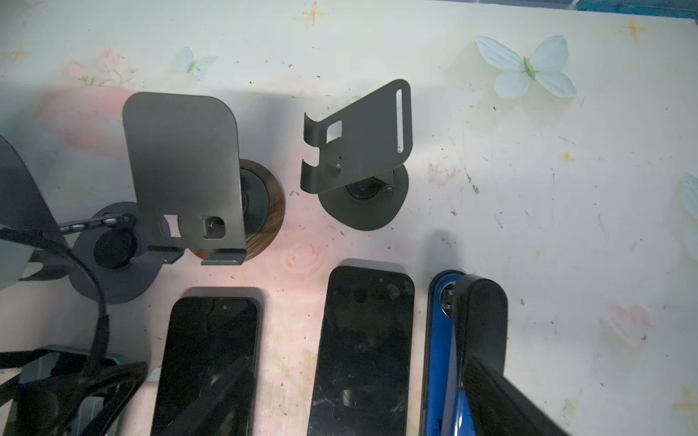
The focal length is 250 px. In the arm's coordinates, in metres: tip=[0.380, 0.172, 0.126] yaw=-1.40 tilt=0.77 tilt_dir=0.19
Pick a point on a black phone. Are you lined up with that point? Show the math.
Black phone: pixel (362, 371)
Spot straight below the gripper: (355, 338)
Offset right in the picture ≈ 0.005 m
Offset up in the picture ≈ -0.022 m
Picture right, in the arm's axes = (cos(yaw), sin(yaw)) = (cos(-1.40), sin(-1.40)) = (0.170, -0.985)
Picture up, in the arm's axes = (-sin(yaw), cos(yaw)) = (0.985, 0.170)
Move = offset right × picture right + offset up × picture up = 0.005 × (0.170, -0.985) + (-0.022) × (0.985, 0.170) = (-0.021, -0.009) m
New position = tip + move = (0.380, 0.172) + (-0.021, -0.009) = (0.359, 0.163) m
Distance to move = √((-0.021)² + (-0.009)²) = 0.023 m
Lined up (within 0.02 m)? 0.023 ≥ 0.02, so no
